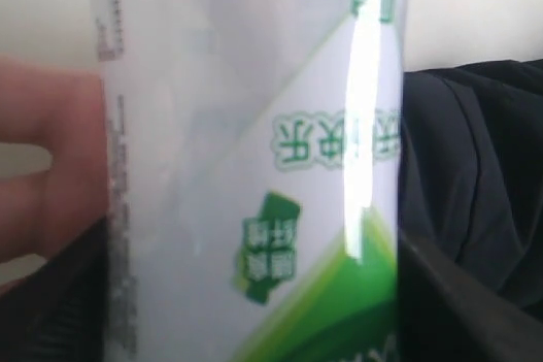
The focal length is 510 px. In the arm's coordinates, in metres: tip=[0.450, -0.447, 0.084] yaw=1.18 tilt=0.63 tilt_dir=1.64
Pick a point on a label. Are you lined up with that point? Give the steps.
Label: pixel (266, 206)
Going straight down, the gripper lands at: (121, 179)
Error right in the picture ≈ -0.022 m (measured parallel to the ground, though from here the point appears right of the landing spot)
Error up in the picture ≈ 0.022 m (measured parallel to the ground, though from here the point appears below the landing spot)
Picture right, in the arm's axes = (cos(yaw), sin(yaw)) = (cos(1.18), sin(1.18)) = (0.381, 0.925)
Picture up, in the arm's axes = (-sin(yaw), cos(yaw)) = (-0.925, 0.381)
Move = error right · picture right + error up · picture up = -0.022 · (0.381, 0.925) + 0.022 · (-0.925, 0.381) = (-0.029, -0.012) m
Target = tip + move = (0.450, -0.447) + (-0.029, -0.012) = (0.421, -0.459) m
Distance to move = √((-0.029)² + (-0.012)²) = 0.031 m
Lined up (within 0.02 m)? 0.031 ≥ 0.02, so no
